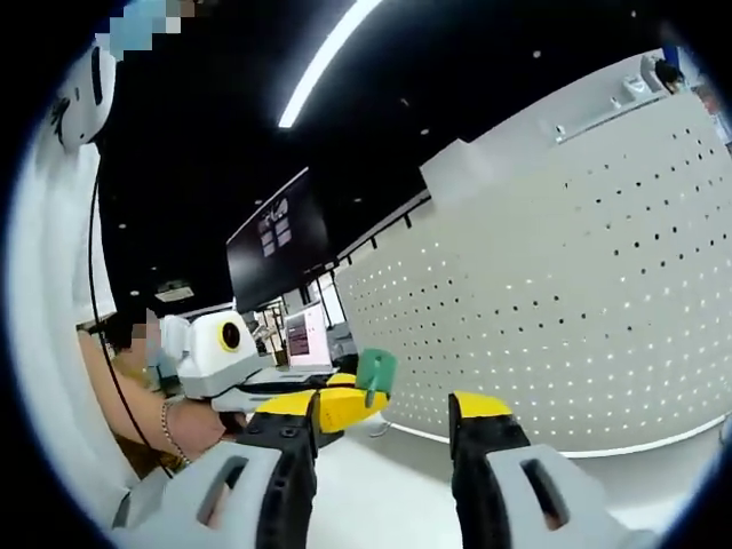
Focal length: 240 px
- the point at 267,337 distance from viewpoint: 169.1 inches
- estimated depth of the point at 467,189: 103.1 inches
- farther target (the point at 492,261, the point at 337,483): the point at 337,483
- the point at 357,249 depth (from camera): 201.2 inches
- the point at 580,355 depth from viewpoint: 7.2 inches
